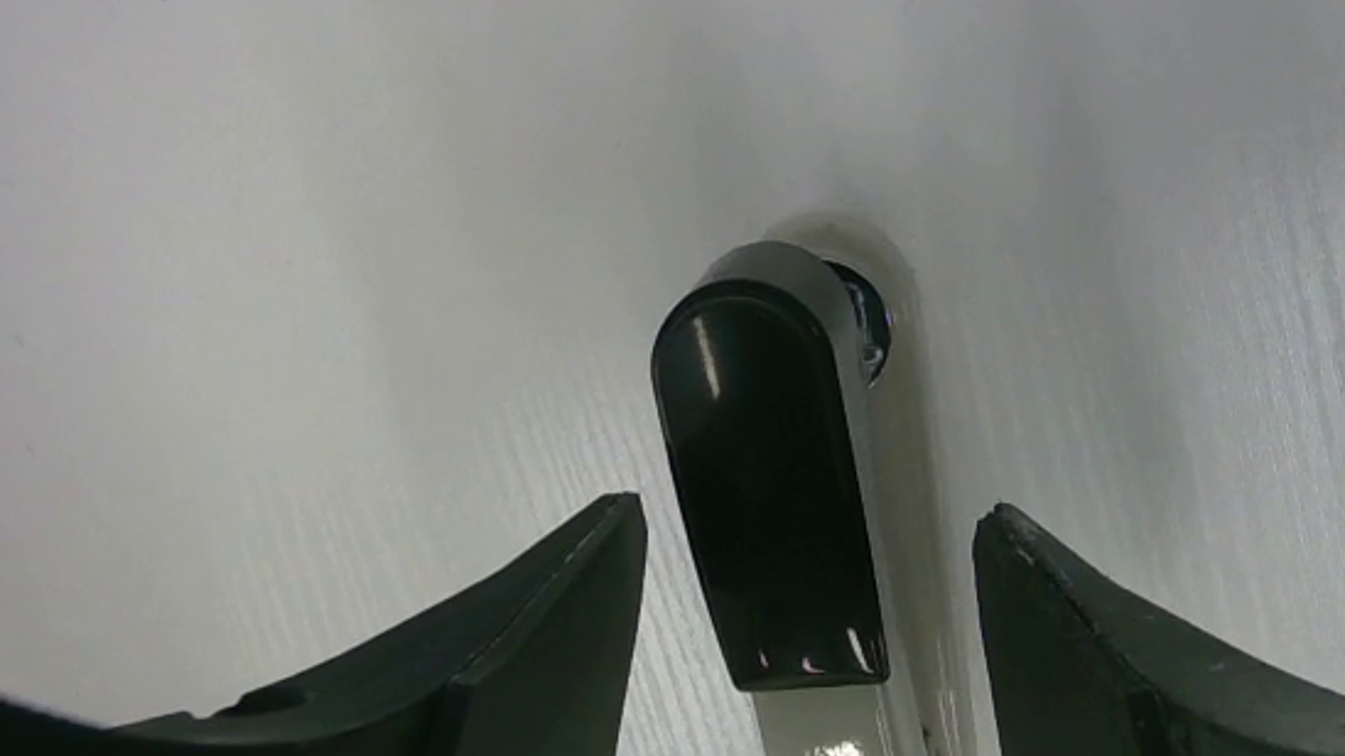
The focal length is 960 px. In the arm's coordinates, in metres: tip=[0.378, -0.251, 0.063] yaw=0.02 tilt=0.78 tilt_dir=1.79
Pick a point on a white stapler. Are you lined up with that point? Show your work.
White stapler: at (769, 501)
Spot straight below the gripper: (804, 527)
Offset right in the image ≈ 0.000 m
Offset up in the image ≈ 0.009 m
Image right, in the arm's axes = (cos(yaw), sin(yaw)) = (cos(0.02), sin(0.02)) = (1.000, 0.020)
Image up, in the arm's axes = (-sin(yaw), cos(yaw)) = (-0.020, 1.000)
Move = offset right · image right + offset up · image up = 0.000 · (1.000, 0.020) + 0.009 · (-0.020, 1.000) = (0.000, 0.009) m
Goal = tip + move = (0.378, -0.251) + (0.000, 0.009) = (0.378, -0.242) m
Length of the move = √(0.000² + 0.009²) = 0.009 m
Lined up (within 0.02 m)? 0.009 < 0.02, so yes
